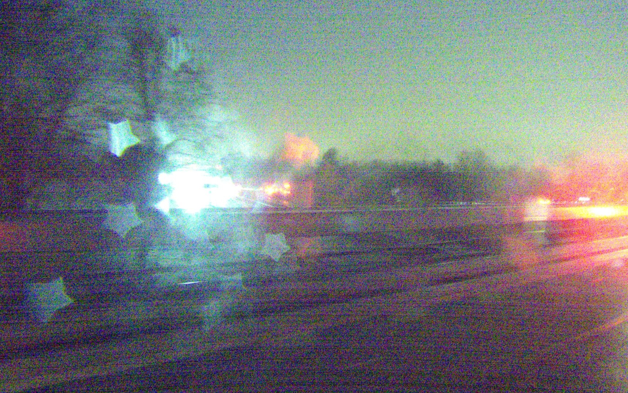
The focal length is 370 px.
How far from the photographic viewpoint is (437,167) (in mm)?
61851

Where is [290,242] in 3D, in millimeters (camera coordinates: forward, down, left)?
(2812, 335, 169)

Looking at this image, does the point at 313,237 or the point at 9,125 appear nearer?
the point at 313,237

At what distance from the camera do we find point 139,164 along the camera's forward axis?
21.2m

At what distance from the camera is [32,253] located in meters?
2.07

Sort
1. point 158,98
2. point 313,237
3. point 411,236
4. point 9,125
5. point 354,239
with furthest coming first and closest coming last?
point 158,98 → point 9,125 → point 411,236 → point 354,239 → point 313,237

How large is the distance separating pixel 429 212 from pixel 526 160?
130 cm

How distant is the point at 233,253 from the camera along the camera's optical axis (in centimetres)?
259

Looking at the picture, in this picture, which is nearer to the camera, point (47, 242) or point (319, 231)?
point (47, 242)

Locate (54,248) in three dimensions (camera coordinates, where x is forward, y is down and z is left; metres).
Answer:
(2.13, 0.28, 1.43)

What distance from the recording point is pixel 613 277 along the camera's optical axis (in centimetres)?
634

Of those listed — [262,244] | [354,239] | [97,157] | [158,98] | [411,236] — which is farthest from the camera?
[97,157]

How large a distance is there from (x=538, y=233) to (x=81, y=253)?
14.2 ft

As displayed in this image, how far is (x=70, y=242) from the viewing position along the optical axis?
2.17 metres

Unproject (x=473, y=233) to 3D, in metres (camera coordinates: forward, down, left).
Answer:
(3.89, 0.38, -1.71)

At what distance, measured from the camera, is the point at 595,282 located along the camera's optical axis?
5912mm

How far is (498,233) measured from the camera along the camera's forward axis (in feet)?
13.6

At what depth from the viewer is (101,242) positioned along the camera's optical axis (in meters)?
2.25

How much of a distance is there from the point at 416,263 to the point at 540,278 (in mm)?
1674

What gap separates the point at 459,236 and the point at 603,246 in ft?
11.3

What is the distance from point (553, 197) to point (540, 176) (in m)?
0.26

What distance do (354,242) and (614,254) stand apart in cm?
475
